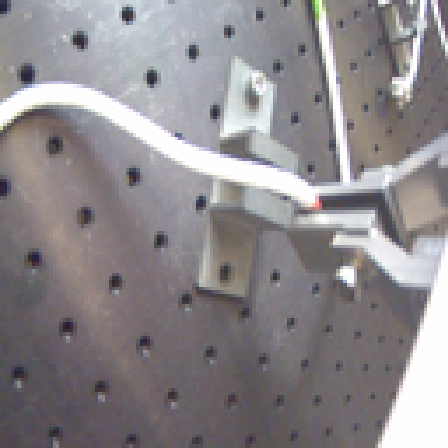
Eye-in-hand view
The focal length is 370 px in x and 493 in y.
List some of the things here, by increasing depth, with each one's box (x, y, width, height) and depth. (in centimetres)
- gray plastic bracket: [200, 60, 98, 238]; 17.7 cm
- metal screw: [248, 70, 18, 28]; 18.7 cm
- metal screw: [388, 77, 25, 31]; 26.8 cm

